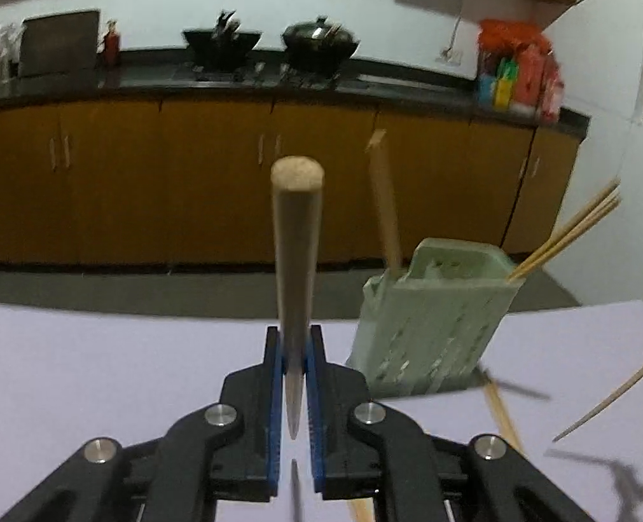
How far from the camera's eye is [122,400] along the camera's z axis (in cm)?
31.7

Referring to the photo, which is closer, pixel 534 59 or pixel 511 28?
pixel 534 59

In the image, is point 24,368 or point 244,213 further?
point 244,213

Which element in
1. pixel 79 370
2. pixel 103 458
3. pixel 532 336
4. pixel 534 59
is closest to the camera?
pixel 103 458

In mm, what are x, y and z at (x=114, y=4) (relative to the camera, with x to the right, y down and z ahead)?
(-943, -1189, 1335)

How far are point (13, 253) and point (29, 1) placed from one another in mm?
1246

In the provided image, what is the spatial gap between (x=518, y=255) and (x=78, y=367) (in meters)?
2.122

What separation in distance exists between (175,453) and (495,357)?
45.7 cm

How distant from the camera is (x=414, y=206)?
1.617 metres

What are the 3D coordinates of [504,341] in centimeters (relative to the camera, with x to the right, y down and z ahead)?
(24.4, 10.8, 47.3)

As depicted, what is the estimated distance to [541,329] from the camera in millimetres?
501

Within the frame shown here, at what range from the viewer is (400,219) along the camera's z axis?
163.3 cm

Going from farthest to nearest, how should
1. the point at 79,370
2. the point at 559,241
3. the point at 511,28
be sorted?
the point at 511,28 → the point at 79,370 → the point at 559,241

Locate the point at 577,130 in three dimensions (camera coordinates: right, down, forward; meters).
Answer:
(1.320, -0.642, 1.596)

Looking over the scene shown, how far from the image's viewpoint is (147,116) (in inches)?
45.98

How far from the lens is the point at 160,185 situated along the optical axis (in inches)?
51.83

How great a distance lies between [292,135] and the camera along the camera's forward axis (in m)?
1.338

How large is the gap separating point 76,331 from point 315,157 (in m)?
1.159

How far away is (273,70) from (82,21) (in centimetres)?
96.8

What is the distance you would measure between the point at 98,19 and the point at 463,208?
190.8 cm

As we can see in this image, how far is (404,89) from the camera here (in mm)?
1579

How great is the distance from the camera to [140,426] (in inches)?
11.80

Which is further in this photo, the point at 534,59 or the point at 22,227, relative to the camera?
the point at 534,59
